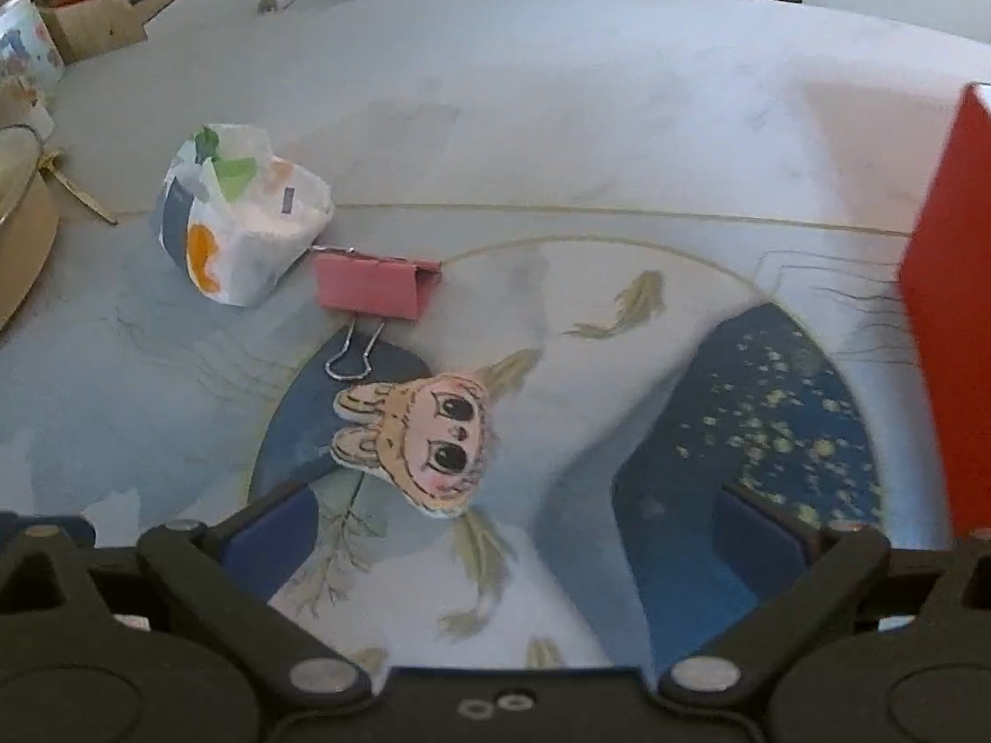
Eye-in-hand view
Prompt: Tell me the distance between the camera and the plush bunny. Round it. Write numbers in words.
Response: nine inches

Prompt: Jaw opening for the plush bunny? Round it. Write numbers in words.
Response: two inches

